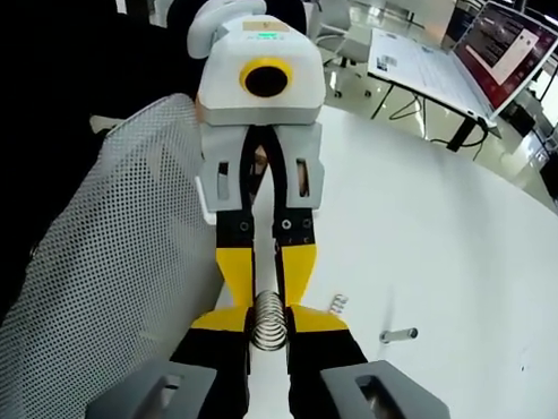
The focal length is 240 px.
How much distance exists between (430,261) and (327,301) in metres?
0.174

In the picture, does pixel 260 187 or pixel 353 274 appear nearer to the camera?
pixel 353 274

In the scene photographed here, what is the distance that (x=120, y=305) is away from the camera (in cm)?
16.8

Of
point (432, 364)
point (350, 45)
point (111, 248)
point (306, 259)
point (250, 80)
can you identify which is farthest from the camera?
point (350, 45)

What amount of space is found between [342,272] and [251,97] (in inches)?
8.88

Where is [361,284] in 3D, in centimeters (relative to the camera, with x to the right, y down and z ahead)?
(10.1, 9.1, 26.9)

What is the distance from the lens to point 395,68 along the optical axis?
32.9cm

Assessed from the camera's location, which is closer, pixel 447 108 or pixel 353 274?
pixel 353 274

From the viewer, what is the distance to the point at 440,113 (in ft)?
7.240

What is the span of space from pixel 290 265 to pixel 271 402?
0.569ft

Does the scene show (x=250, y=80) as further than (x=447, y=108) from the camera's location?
No

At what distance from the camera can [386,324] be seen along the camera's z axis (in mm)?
243

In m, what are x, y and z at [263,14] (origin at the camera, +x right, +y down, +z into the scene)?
(-0.007, -0.125, 0.116)

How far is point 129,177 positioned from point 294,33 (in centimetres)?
15.7

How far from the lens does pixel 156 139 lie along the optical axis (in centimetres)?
17.6

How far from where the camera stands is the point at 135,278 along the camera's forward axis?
182 millimetres

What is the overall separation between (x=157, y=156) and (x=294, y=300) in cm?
15.7

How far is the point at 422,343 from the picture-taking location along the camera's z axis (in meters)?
0.229

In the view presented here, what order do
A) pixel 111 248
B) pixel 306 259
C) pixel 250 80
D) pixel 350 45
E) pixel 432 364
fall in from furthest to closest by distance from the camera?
pixel 350 45 > pixel 432 364 > pixel 111 248 > pixel 306 259 > pixel 250 80

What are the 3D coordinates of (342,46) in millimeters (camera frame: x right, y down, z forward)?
(564, -1357, 1641)

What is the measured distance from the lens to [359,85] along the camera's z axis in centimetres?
219.7

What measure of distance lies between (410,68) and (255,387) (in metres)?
0.533

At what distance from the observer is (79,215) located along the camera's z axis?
129 millimetres
